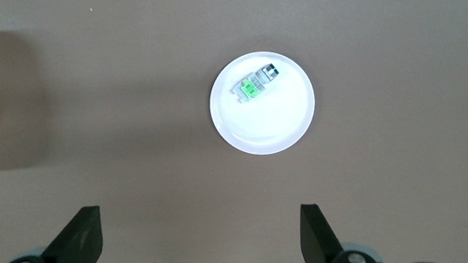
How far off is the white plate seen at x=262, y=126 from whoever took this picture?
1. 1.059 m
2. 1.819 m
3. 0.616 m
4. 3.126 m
3
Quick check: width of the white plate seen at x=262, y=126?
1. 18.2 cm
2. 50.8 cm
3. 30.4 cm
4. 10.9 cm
1
